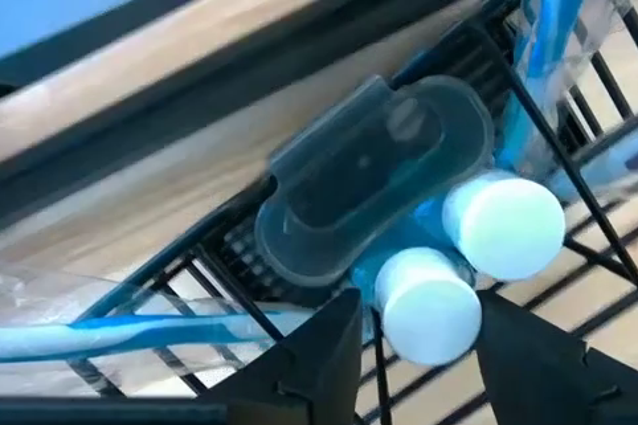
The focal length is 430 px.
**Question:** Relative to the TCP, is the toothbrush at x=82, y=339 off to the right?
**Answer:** no

